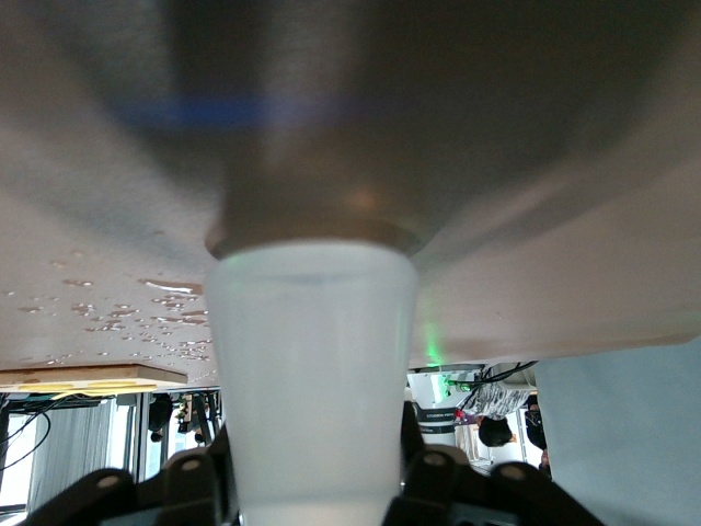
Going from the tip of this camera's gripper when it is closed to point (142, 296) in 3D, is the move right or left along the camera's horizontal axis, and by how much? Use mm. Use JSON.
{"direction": "left", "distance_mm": 81}

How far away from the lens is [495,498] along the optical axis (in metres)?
0.10

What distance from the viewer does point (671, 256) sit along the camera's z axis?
175 mm

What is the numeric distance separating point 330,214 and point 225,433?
7.7cm

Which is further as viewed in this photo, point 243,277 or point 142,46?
point 243,277

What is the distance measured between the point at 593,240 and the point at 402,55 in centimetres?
11.7

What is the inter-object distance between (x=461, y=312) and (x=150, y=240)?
0.21 metres

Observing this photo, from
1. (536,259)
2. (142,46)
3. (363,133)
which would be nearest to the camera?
(142,46)

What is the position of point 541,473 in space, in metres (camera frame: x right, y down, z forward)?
(0.047, 0.052, 0.104)

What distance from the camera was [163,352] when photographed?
0.41 meters

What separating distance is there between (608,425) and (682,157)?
6.214 feet

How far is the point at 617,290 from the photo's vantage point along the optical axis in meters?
0.24

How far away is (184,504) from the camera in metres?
0.09

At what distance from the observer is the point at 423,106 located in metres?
0.07

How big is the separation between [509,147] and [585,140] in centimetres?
1.5

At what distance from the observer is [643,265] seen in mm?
186

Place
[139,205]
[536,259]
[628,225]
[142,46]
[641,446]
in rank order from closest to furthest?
[142,46] → [139,205] → [628,225] → [536,259] → [641,446]

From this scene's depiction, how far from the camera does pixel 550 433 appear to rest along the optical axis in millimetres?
1958

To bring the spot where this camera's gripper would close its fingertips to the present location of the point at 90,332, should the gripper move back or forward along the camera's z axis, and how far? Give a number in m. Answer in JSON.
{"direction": "forward", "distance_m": 0.102}

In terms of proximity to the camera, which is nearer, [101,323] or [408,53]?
[408,53]

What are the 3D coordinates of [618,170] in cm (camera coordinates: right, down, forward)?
(6.1, -2.2, 9.6)

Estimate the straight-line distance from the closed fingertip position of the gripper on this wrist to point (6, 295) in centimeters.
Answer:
13.7

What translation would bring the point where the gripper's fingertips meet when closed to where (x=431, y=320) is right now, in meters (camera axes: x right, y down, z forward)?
(0.067, -0.019, 0.145)

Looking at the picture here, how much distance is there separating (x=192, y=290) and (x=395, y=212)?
108 millimetres

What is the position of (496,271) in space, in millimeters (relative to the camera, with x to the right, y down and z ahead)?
(61, 3, 181)

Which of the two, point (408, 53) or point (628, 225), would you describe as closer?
point (408, 53)

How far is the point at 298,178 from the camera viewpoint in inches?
3.55
